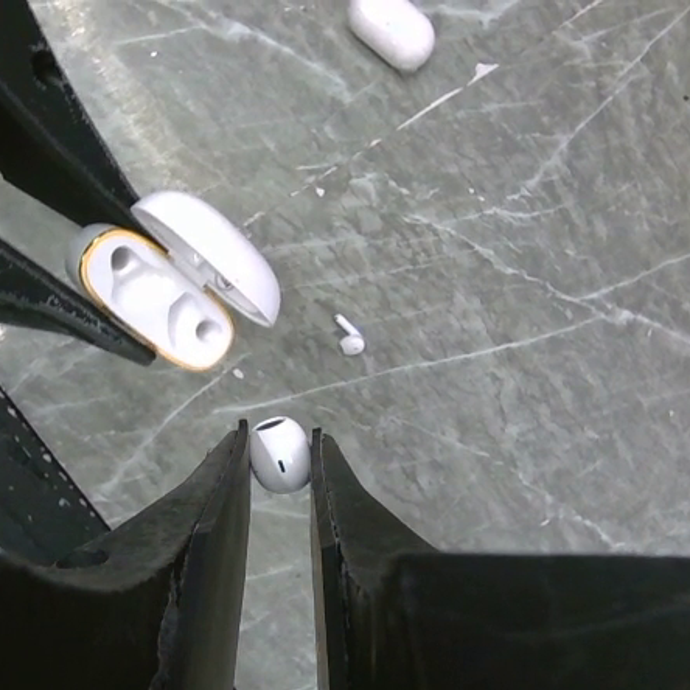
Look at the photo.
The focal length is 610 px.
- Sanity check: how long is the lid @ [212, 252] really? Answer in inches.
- 1.9 in.
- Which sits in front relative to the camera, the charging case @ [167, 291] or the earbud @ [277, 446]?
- That's the earbud.
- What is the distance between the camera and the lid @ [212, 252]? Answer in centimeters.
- Roughly 16.1 cm from the viewpoint.
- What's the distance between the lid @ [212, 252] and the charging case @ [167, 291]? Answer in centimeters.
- Somewhere around 2.1 cm.
